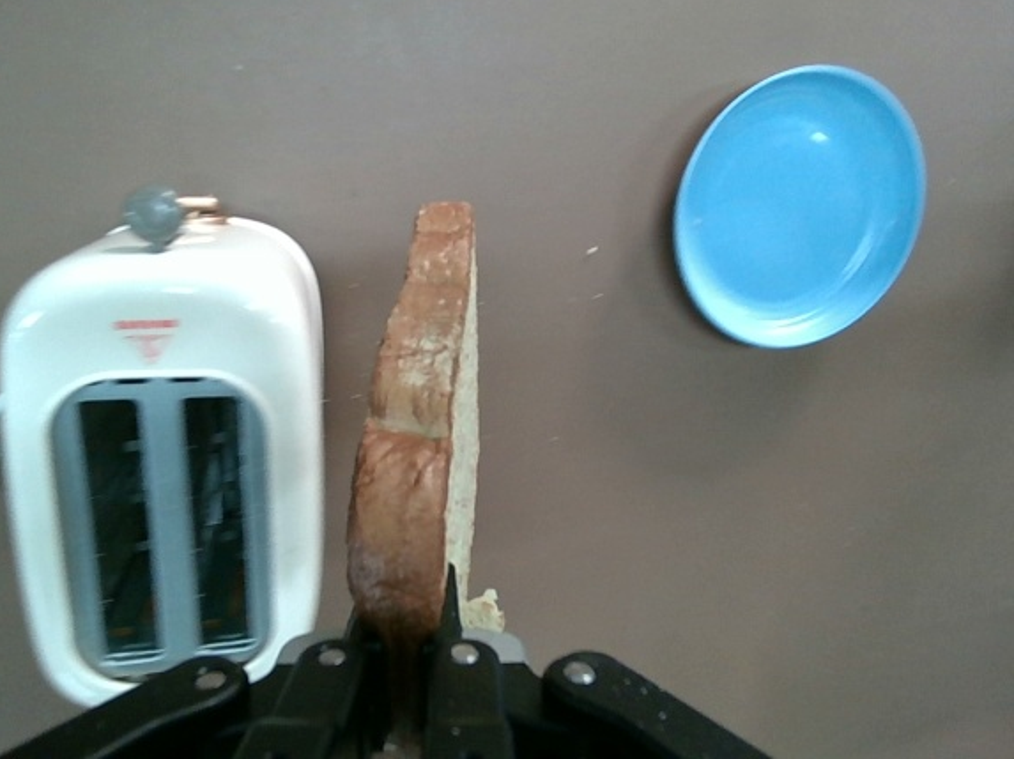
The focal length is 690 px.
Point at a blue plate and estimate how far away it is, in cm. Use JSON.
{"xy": [798, 202], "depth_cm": 50.3}
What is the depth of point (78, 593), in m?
0.30
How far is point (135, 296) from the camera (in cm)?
27.8
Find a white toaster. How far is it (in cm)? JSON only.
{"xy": [156, 439], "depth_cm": 29.5}
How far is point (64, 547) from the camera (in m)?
0.30
